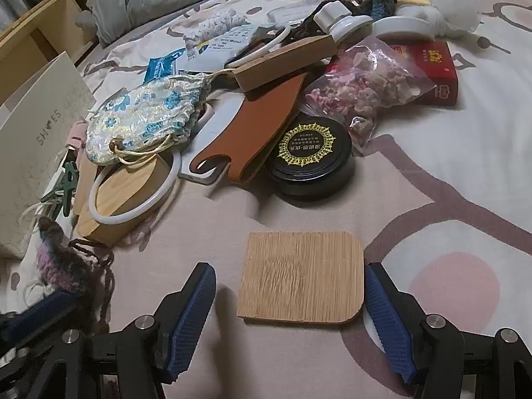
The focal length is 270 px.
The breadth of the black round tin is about 42 millimeters.
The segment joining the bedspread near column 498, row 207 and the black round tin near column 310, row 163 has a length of 98 millimeters.
